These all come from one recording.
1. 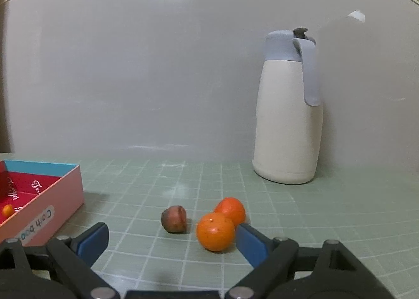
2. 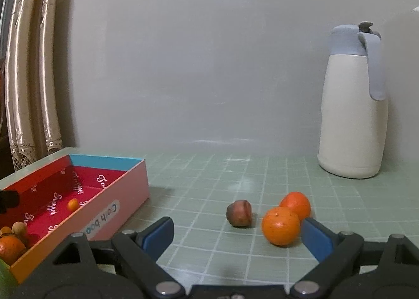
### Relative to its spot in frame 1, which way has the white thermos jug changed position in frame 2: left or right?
right

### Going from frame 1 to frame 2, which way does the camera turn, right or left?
left

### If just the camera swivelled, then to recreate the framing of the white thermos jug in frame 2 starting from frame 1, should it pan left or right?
left

